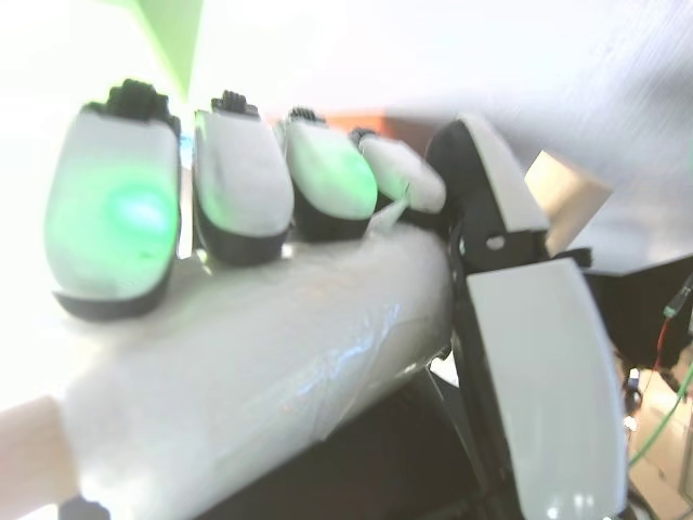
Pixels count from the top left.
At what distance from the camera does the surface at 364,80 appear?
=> It's about 7.1 inches away.
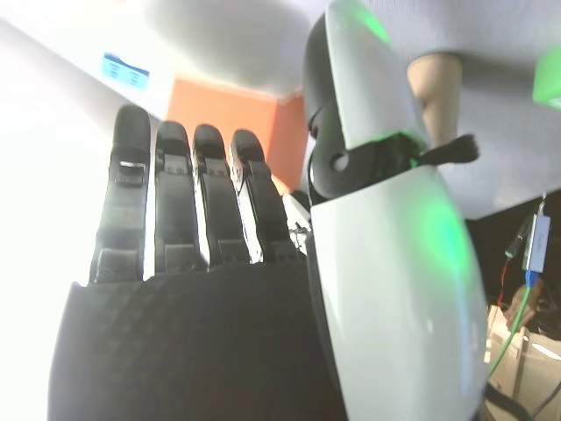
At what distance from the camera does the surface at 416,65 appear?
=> It's about 7.7 inches away.
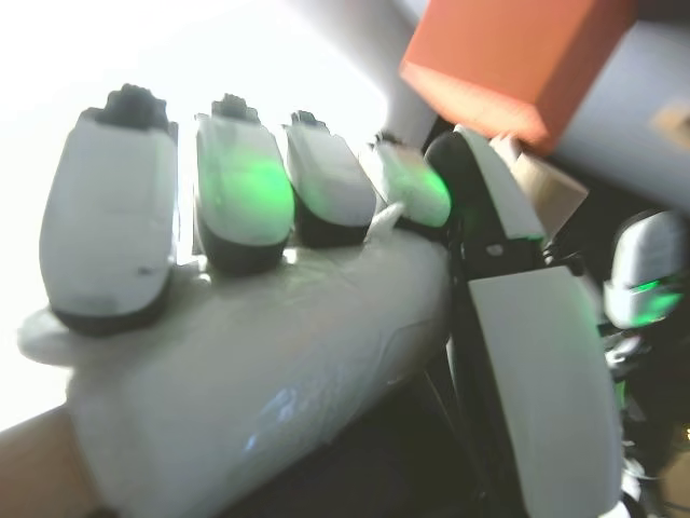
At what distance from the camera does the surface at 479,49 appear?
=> It's about 7.3 inches away.
